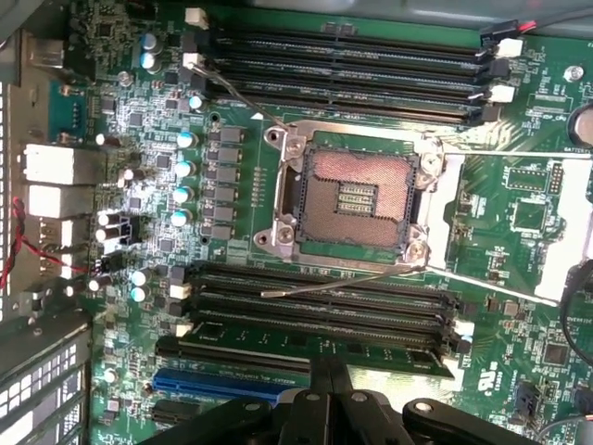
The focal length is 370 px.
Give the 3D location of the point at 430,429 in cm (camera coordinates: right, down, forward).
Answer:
(3.4, 5.2, 9.2)

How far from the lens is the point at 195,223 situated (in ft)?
0.668

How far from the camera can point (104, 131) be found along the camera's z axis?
0.655 feet

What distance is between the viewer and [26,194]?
17.6 centimetres

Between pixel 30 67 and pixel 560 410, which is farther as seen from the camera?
pixel 560 410

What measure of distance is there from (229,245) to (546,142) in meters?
0.176

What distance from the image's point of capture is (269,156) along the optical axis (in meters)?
0.197

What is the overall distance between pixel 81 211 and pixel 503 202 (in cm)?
22.6

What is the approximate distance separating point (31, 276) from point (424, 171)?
8.34 inches

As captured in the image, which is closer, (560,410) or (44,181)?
(44,181)

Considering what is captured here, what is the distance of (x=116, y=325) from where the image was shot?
8.44 inches

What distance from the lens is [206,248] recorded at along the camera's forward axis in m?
0.205

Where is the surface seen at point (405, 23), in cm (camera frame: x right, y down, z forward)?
(5.5, -10.2, 18.2)

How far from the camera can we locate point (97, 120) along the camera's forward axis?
19.9cm

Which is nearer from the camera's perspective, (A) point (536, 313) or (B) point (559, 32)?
(B) point (559, 32)

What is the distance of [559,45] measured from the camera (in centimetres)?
18.1

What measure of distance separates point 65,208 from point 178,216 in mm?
55

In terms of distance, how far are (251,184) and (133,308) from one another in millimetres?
101

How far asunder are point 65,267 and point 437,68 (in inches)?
8.70

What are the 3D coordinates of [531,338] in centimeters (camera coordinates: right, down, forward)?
(13.1, 6.2, 20.1)

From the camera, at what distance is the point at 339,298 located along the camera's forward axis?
201 millimetres
